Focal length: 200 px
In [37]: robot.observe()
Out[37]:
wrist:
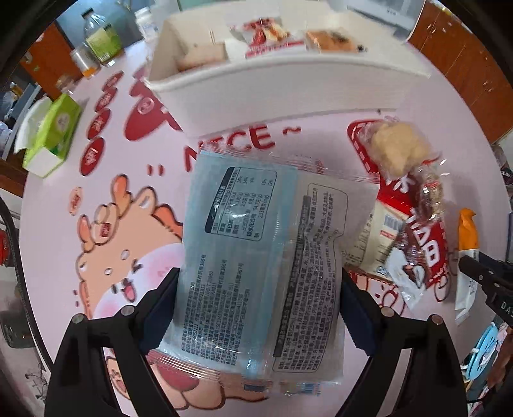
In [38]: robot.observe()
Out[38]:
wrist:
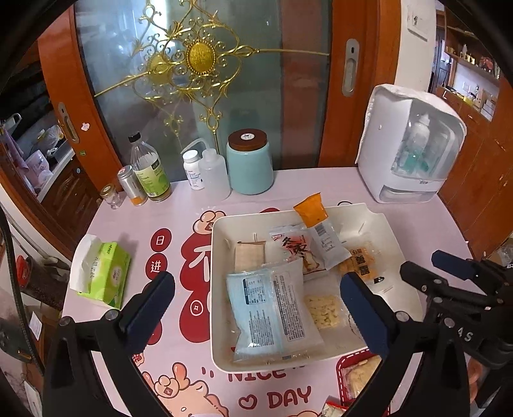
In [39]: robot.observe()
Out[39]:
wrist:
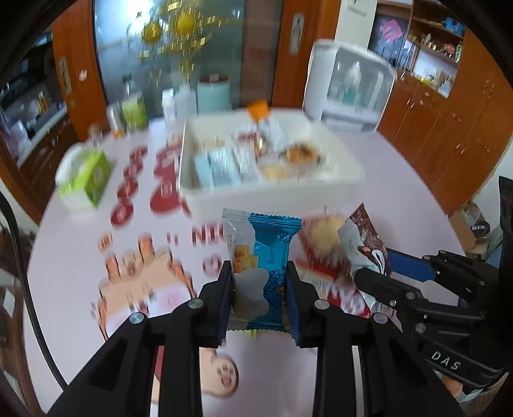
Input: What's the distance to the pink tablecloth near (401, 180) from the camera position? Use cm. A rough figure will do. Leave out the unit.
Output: 47
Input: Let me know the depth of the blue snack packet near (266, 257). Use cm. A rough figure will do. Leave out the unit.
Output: 11
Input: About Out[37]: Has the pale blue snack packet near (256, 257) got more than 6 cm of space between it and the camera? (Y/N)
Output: Y.
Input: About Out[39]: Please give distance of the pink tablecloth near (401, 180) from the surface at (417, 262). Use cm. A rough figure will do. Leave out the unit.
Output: 49
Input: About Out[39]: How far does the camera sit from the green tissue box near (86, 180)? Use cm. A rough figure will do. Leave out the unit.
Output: 29
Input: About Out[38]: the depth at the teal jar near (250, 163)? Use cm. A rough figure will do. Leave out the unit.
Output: 41
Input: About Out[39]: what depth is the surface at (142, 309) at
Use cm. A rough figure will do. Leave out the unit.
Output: 23
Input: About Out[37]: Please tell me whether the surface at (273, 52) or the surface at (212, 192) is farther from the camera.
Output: surface at (273, 52)
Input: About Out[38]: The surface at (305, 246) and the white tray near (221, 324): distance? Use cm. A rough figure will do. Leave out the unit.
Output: 18
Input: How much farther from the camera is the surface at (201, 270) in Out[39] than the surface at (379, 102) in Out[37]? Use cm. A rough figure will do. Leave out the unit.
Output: 10
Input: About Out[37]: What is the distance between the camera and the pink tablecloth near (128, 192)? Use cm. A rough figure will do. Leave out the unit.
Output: 18
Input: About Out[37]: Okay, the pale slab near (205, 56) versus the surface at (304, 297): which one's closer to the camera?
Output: surface at (304, 297)
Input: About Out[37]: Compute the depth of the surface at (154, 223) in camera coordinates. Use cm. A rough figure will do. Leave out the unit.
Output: 17
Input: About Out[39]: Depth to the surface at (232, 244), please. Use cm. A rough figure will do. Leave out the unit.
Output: 11
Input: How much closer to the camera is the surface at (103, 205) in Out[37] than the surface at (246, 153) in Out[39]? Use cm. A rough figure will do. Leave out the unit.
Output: 18
